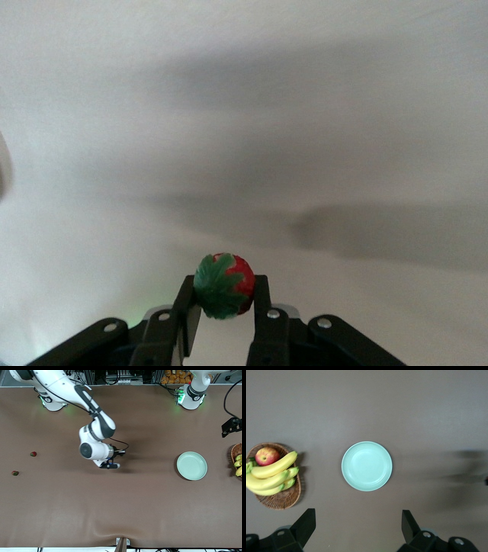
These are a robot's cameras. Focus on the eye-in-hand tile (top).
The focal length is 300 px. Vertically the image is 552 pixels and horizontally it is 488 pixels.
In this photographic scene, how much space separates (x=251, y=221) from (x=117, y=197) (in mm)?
135

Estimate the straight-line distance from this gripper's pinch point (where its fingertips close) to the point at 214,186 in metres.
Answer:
0.080

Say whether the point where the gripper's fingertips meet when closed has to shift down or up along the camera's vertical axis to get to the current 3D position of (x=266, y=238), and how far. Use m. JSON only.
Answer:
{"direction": "up", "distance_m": 0.020}

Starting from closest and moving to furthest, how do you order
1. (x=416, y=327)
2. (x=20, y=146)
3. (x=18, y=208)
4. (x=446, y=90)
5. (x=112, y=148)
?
(x=446, y=90), (x=416, y=327), (x=112, y=148), (x=20, y=146), (x=18, y=208)

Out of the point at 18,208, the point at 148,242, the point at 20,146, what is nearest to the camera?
the point at 148,242

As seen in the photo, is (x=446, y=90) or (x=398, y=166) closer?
(x=446, y=90)

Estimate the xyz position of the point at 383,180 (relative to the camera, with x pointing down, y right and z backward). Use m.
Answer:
(-0.002, 0.078, -0.167)

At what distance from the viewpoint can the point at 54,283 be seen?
420 millimetres

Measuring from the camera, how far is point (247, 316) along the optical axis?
0.857 ft

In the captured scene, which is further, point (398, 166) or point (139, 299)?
point (139, 299)

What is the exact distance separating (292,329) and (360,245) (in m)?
0.098

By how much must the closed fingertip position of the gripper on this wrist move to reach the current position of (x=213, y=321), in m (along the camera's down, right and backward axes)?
(0.075, -0.021, -0.124)

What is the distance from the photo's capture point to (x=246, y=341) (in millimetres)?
279

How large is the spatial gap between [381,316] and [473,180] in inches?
4.59

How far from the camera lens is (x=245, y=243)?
230 millimetres

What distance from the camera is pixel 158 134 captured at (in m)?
0.218

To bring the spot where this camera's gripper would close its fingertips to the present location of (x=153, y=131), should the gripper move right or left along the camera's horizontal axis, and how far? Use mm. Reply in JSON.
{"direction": "left", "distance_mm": 58}

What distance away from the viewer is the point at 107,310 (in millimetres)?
383

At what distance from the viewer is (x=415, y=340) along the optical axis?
0.208 m

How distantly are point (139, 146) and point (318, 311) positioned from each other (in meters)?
0.192

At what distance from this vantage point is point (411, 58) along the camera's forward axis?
13.8cm

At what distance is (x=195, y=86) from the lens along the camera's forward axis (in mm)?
188

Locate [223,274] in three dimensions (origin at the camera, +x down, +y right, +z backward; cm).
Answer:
(4.2, -1.0, -13.7)

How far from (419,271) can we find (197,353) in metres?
0.252

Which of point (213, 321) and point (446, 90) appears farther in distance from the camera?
point (213, 321)

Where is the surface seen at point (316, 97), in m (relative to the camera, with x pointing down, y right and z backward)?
(-0.047, 0.039, -0.161)

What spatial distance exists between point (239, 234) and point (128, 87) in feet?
0.446
